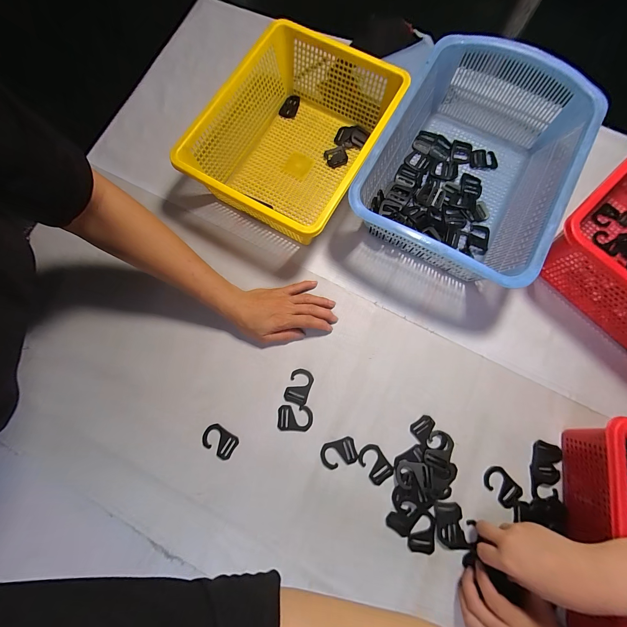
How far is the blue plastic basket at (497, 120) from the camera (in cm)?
43.1
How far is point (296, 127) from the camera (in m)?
0.395
